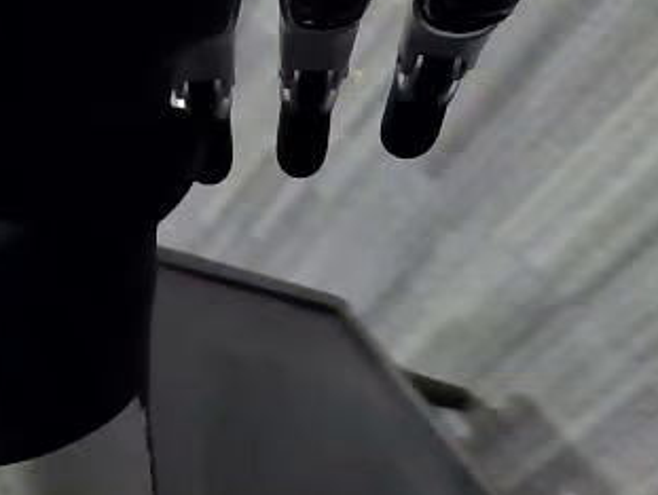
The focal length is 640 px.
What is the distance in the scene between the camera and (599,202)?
72.2cm

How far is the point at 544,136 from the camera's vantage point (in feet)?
2.53

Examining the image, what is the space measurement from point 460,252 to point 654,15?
0.30 metres

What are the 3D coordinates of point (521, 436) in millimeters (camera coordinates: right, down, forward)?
(198, 199, 708)

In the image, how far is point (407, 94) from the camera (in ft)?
0.52

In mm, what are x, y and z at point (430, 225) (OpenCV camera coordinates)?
(120, -26, 822)

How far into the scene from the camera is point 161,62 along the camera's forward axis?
0.176ft

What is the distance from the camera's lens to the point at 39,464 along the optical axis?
0.06 meters

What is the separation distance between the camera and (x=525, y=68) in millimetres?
802

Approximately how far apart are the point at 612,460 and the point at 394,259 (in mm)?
320

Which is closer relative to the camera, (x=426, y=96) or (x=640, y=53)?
(x=426, y=96)

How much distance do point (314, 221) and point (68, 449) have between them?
86.2cm

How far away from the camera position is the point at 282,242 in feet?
3.09

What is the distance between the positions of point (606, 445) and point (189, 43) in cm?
69.9

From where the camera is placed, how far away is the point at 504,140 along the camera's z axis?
796mm

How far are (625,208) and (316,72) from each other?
2.052ft

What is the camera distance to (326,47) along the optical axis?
0.15 metres

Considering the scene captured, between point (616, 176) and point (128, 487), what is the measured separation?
0.73 m

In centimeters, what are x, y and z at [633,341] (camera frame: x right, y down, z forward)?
(28.6, 9.2, 67.5)
